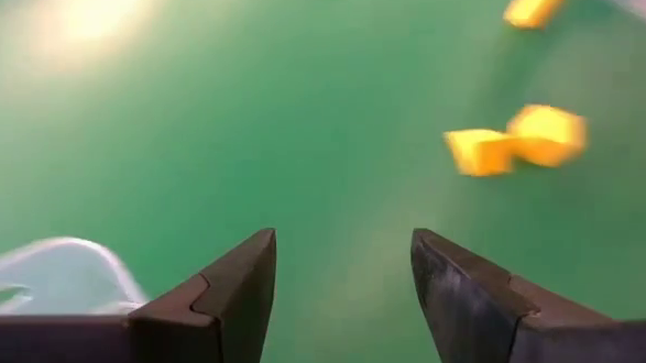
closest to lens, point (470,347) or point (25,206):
point (470,347)
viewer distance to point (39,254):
20.8 cm
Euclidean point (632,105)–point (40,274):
48.7 cm
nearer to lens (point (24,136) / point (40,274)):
point (40,274)
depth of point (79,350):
3.5 cm
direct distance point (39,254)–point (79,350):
22.8 cm
